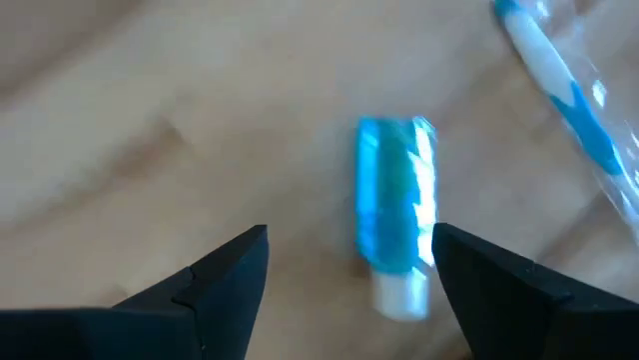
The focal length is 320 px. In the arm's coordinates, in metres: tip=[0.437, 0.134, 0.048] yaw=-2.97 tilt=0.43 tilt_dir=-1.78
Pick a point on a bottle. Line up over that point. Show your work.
Bottle: pixel (394, 211)
Going straight down, the gripper lands at: (334, 222)
Gap right in the picture ≈ 0.019 m
Gap up in the picture ≈ 0.007 m
Picture right, in the arm's axes = (cos(yaw), sin(yaw)) = (cos(-2.97), sin(-2.97)) = (-0.985, -0.171)
Picture up, in the arm's axes = (-sin(yaw), cos(yaw)) = (0.171, -0.985)
Move = gap right × picture right + gap up × picture up = 0.019 × (-0.985, -0.171) + 0.007 × (0.171, -0.985) = (-0.018, -0.010) m
Goal = tip + move = (0.437, 0.134) + (-0.018, -0.010) = (0.419, 0.124) m
Distance to move = √((-0.018)² + (-0.010)²) = 0.021 m
Lined up already (within 0.02 m)? 0.021 ≥ 0.02, so no
